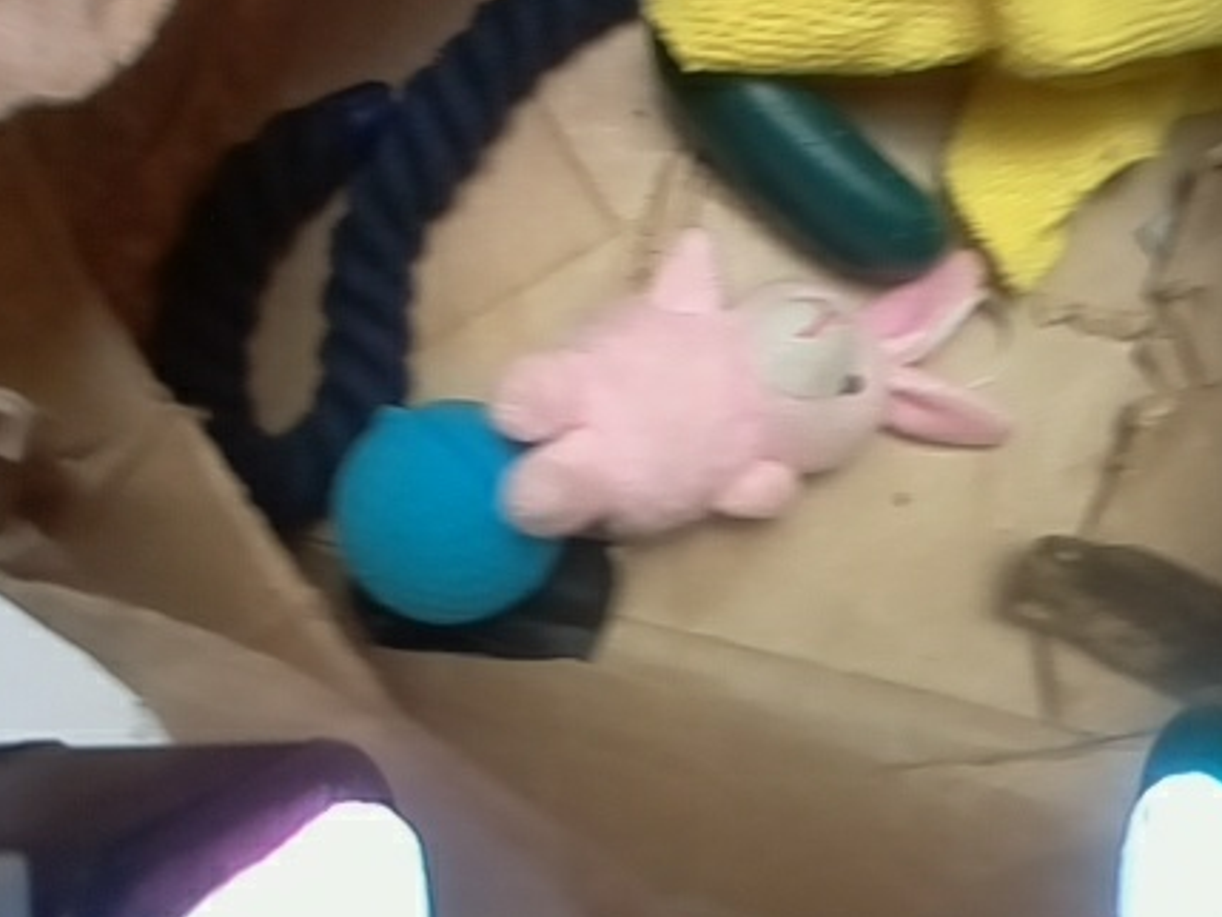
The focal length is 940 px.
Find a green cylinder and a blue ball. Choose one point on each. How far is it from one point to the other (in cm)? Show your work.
Green cylinder: pixel (810, 166), depth ≈ 17.9 cm
Blue ball: pixel (442, 511), depth ≈ 16.5 cm
Offset across the image ≈ 9.3 cm
Depth offset = 17.9 − 16.5 = 1.4 cm
Distance = √(offset across the image² + depth offset²) = √(9.3² + 1.4²) = 9.4 cm
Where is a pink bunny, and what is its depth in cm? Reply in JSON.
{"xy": [727, 400], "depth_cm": 16.9}
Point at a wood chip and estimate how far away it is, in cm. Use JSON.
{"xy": [1143, 613], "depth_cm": 18.9}
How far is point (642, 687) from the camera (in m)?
0.20
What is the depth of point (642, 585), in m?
0.21
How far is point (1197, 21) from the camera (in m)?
0.15
